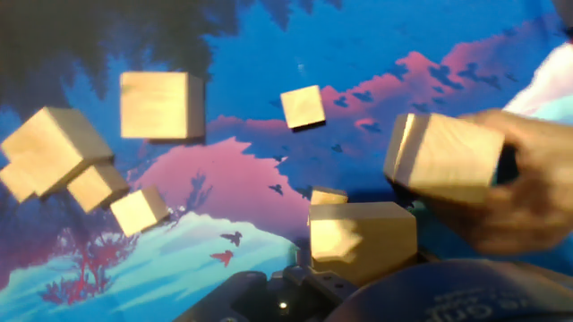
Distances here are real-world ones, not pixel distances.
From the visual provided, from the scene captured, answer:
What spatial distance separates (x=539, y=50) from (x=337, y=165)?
0.191 metres

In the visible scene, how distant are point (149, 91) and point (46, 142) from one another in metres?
0.091

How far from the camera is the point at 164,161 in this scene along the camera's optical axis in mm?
363

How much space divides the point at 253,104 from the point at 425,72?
149 millimetres

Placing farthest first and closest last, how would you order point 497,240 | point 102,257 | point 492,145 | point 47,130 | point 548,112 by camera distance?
point 102,257
point 548,112
point 47,130
point 497,240
point 492,145

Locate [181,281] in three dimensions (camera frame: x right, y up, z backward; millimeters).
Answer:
(-102, -109, -373)

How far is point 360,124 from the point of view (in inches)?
13.82

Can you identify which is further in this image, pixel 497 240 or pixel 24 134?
pixel 24 134

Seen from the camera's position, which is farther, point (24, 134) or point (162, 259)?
point (162, 259)

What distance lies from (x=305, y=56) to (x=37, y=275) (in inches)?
12.58

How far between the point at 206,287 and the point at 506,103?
1.012 ft

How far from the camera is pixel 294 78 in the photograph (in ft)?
1.148

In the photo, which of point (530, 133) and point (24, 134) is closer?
point (530, 133)

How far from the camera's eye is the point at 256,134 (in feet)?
1.171

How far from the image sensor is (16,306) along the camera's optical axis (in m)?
0.383

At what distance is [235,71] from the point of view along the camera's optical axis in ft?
1.155

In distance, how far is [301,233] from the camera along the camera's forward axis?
363mm

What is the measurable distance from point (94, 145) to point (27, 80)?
0.303 feet

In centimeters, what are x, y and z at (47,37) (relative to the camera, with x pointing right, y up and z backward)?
(-21.6, 11.1, -35.7)

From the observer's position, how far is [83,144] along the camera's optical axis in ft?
1.085

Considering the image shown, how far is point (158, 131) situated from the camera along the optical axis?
1.025 feet

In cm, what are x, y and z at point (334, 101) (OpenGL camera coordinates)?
(3.7, 5.3, -35.0)

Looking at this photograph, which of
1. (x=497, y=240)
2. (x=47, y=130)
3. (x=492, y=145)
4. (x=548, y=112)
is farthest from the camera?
(x=548, y=112)
